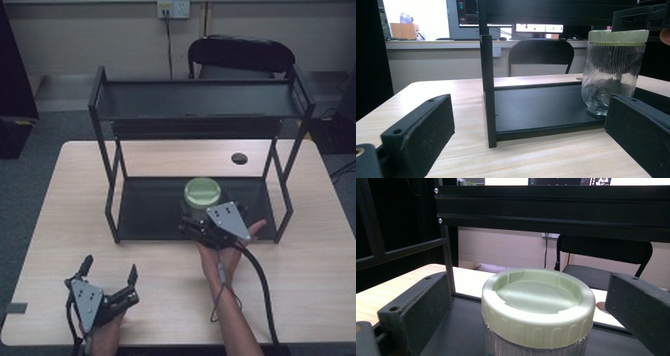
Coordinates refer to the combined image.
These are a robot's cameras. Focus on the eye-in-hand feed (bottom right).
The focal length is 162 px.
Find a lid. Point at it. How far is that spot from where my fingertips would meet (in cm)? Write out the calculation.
Where the fingertips would meet: at (525, 276), depth ≈ 11.2 cm
Lid: at (537, 303), depth ≈ 11.0 cm
Ahead = object depth - fingertip depth = 11.0 - 11.2 = -0.2 cm
Right of the fingertips ≈ 0.8 cm
Down from the fingertips ≈ 1.9 cm
Distance = √(ahead² + right² + down²) = √((-0.2)² + 0.8² + 1.9²) = 2.1 cm
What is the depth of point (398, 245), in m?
1.261
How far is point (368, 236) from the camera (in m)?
0.190
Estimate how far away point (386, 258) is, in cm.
20.2
